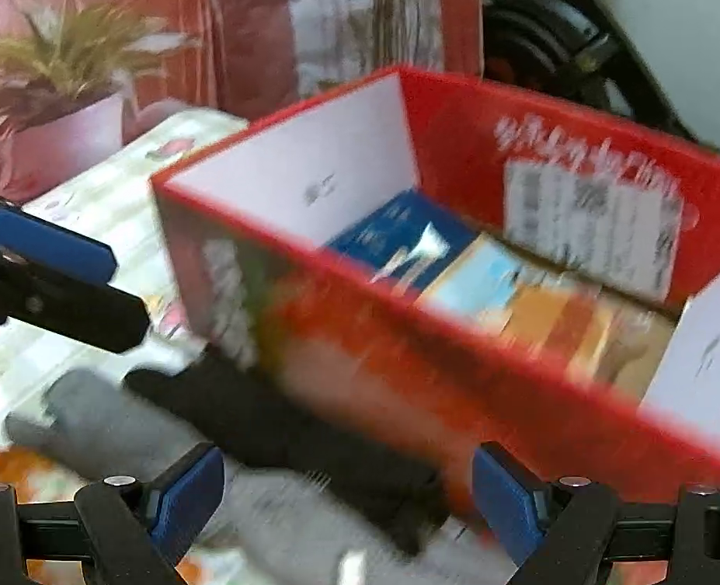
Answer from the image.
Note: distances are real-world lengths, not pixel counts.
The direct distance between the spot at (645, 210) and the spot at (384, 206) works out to 19.4 cm.
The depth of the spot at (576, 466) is 18.8 cm.
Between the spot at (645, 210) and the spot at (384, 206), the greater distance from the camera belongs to the spot at (384, 206).
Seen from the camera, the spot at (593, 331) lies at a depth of 30.7 cm.
